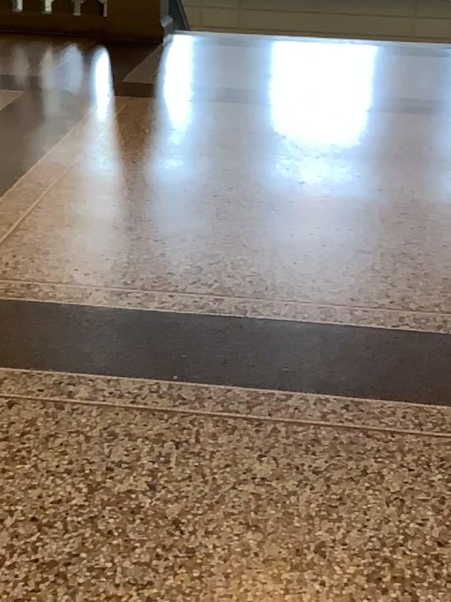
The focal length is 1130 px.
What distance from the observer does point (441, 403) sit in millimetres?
3411

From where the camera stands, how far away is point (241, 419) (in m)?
3.25

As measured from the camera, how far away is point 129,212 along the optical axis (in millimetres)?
4954

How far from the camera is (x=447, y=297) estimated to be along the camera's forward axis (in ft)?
13.7

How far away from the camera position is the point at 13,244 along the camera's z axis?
4.52 m

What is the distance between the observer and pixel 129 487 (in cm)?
287

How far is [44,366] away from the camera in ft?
11.6

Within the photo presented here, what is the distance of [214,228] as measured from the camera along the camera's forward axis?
4.79 metres

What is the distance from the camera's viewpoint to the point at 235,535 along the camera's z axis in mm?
2696
